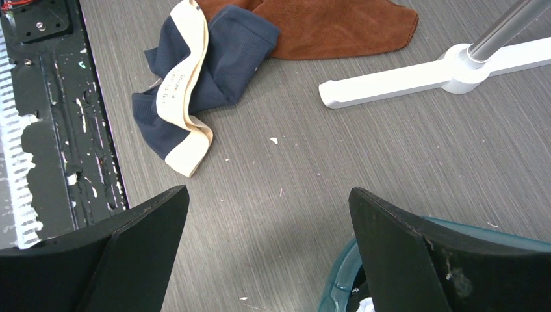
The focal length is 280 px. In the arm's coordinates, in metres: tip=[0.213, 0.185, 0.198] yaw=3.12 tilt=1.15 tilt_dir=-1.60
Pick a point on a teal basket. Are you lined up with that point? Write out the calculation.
Teal basket: pixel (347, 266)
Spot straight below the gripper: (266, 217)
Error right in the picture ≈ 0.068 m
Error up in the picture ≈ -0.047 m
Picture right, in the arm's axes = (cos(yaw), sin(yaw)) = (cos(3.12), sin(3.12)) = (-1.000, 0.022)
Picture up, in the arm's axes = (-sin(yaw), cos(yaw)) = (-0.022, -1.000)
Move = error right × picture right + error up × picture up = 0.068 × (-1.000, 0.022) + (-0.047) × (-0.022, -1.000) = (-0.067, 0.048) m
Target = tip + move = (0.213, 0.185) + (-0.067, 0.048) = (0.146, 0.233) m
Distance to move = √((-0.067)² + 0.048²) = 0.082 m
Lined up (within 0.02 m)? 0.082 ≥ 0.02, so no
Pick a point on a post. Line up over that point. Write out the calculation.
Post: pixel (503, 34)
Spot straight below the gripper: (266, 217)
Error right in the picture ≈ 0.241 m
Error up in the picture ≈ 0.175 m
Picture right, in the arm's axes = (cos(yaw), sin(yaw)) = (cos(3.12), sin(3.12)) = (-1.000, 0.022)
Picture up, in the arm's axes = (-sin(yaw), cos(yaw)) = (-0.022, -1.000)
Move = error right × picture right + error up × picture up = 0.241 × (-1.000, 0.022) + 0.175 × (-0.022, -1.000) = (-0.245, -0.170) m
Target = tip + move = (0.213, 0.185) + (-0.245, -0.170) = (-0.032, 0.015) m
Distance to move = √((-0.245)² + (-0.170)²) = 0.298 m
Already lined up (within 0.02 m)? 0.298 ≥ 0.02, so no
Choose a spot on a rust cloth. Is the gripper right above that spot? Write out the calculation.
Rust cloth: pixel (331, 28)
Spot straight below the gripper: (266, 217)
Error right in the picture ≈ 0.086 m
Error up in the picture ≈ 0.242 m
Picture right, in the arm's axes = (cos(yaw), sin(yaw)) = (cos(3.12), sin(3.12)) = (-1.000, 0.022)
Picture up, in the arm's axes = (-sin(yaw), cos(yaw)) = (-0.022, -1.000)
Move = error right × picture right + error up × picture up = 0.086 × (-1.000, 0.022) + 0.242 × (-0.022, -1.000) = (-0.091, -0.240) m
Target = tip + move = (0.213, 0.185) + (-0.091, -0.240) = (0.122, -0.055) m
Distance to move = √((-0.091)² + (-0.240)²) = 0.257 m
Lined up (within 0.02 m)? 0.257 ≥ 0.02, so no
